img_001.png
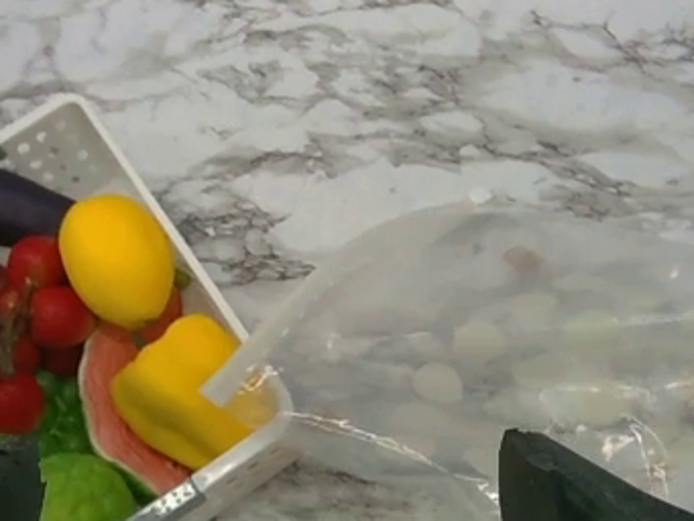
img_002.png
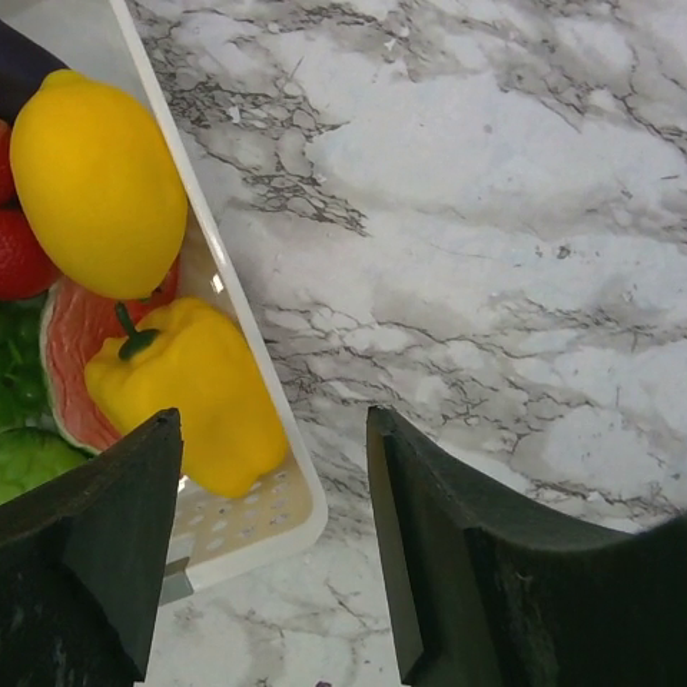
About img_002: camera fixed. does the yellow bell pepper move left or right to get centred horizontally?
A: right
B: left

A

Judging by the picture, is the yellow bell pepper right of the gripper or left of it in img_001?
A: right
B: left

B

